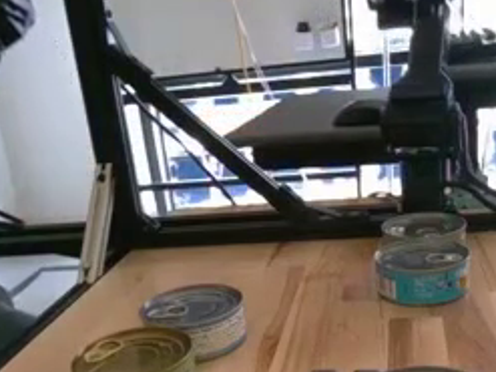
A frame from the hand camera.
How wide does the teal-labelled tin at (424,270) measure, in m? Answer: 0.076 meters
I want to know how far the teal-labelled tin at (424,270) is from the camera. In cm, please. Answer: 56.0 centimeters
